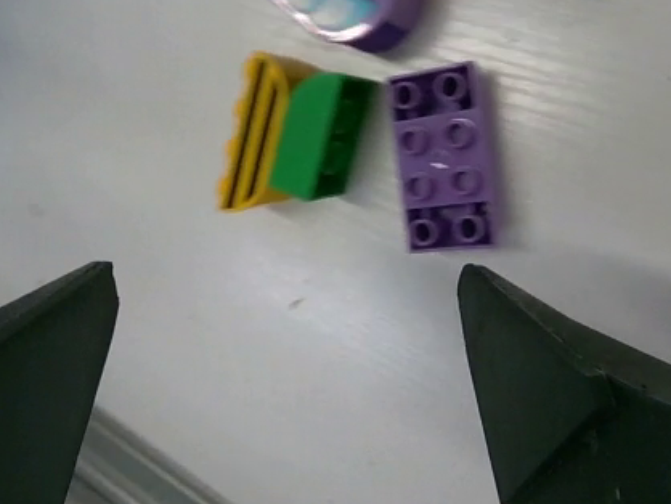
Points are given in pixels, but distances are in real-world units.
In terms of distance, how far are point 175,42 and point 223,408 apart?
6.70 inches

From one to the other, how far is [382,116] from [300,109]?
0.119ft

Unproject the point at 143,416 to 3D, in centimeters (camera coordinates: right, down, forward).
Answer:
(-9.8, 8.3, 32.3)

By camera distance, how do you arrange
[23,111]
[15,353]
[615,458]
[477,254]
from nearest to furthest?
[615,458]
[15,353]
[477,254]
[23,111]

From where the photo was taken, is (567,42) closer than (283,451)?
Yes

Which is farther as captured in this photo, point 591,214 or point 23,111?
point 23,111

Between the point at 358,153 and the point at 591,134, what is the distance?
0.09m

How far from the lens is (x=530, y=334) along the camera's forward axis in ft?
0.34

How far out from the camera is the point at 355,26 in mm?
206

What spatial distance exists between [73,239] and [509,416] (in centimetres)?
27.1

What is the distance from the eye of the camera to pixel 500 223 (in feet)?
0.73

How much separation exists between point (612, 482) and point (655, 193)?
153mm

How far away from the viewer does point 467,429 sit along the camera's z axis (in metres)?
0.25

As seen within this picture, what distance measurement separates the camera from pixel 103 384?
332 mm

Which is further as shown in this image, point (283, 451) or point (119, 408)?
point (119, 408)

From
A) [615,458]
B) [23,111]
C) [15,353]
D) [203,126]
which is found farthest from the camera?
[23,111]

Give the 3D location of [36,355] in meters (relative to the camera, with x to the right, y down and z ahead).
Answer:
(-0.051, 0.018, 0.107)

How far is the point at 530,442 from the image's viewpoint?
0.11 metres

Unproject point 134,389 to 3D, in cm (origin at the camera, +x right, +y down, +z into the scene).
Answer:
(-10.3, 7.0, 32.3)

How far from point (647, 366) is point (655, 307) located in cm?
13.6

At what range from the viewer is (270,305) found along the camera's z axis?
0.911ft

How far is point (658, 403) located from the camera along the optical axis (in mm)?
73

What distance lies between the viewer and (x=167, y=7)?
27.5 centimetres
